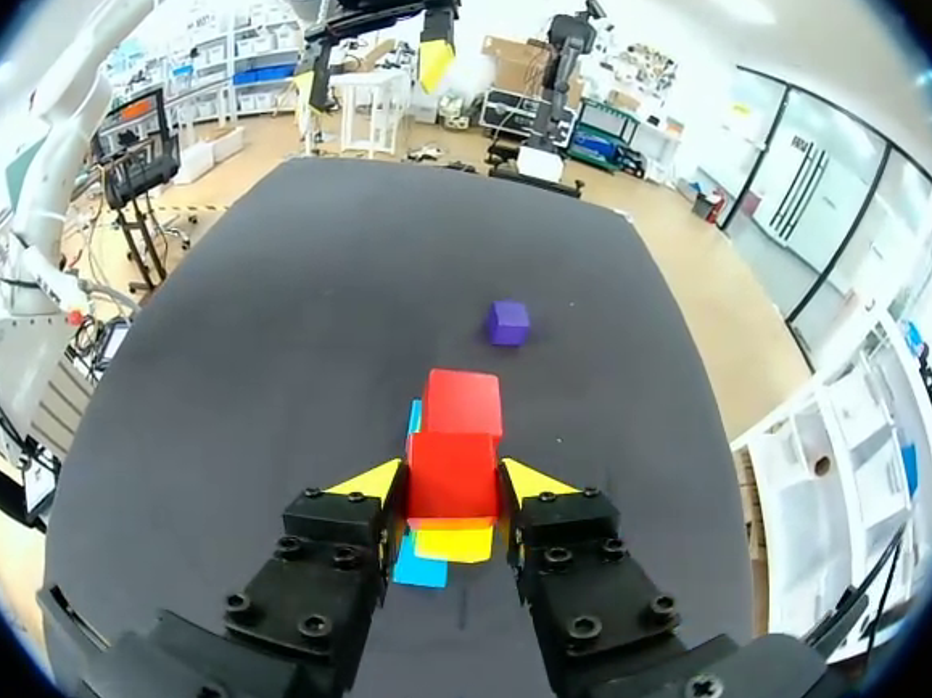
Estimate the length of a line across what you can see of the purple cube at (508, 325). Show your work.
Physical span: about 4.1 cm
Endpoints: (508, 301), (508, 346)
Span in pixels = 346 - 301 = 45 px
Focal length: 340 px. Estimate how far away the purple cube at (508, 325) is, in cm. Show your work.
Depth = focal length * physical span / span in pixels = 340 * 4.1 / 45 = 31.0 cm
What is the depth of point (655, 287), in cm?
44.8
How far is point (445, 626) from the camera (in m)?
0.16
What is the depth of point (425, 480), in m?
0.10
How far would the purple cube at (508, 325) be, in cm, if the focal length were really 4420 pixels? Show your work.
Depth = focal length * physical span / span in pixels = 4420 * 4.1 / 45 = 402.7 cm
